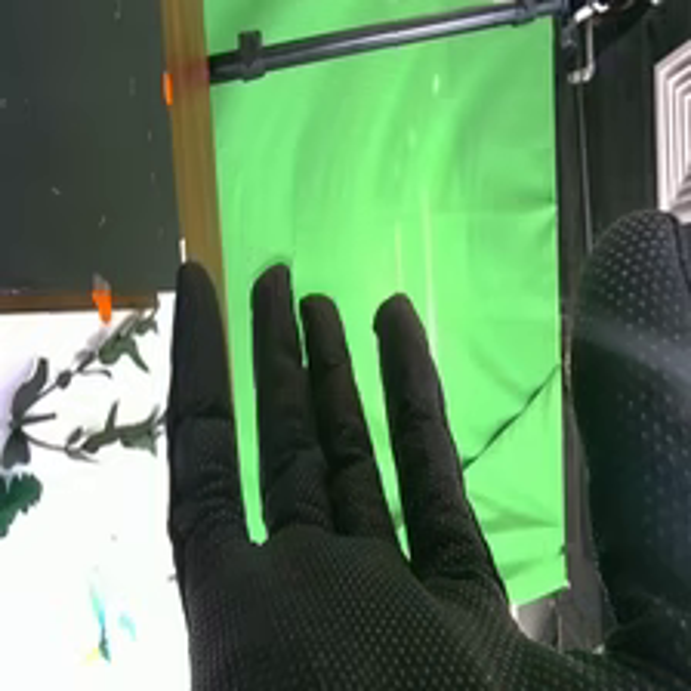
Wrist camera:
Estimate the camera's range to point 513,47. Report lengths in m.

1.329

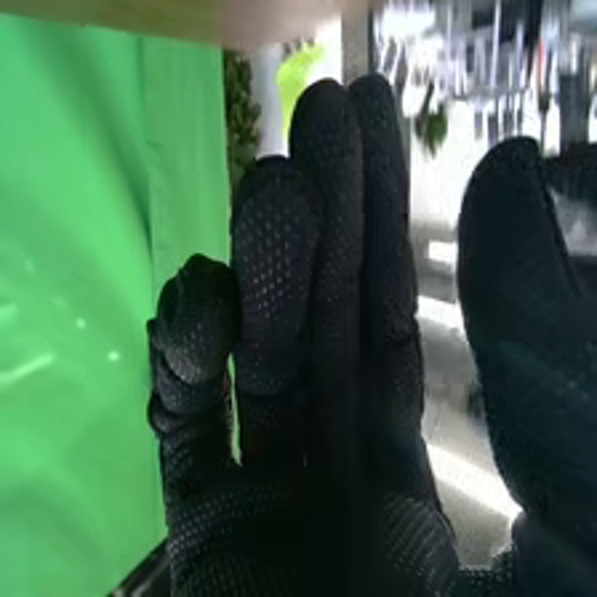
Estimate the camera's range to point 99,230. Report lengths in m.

1.055

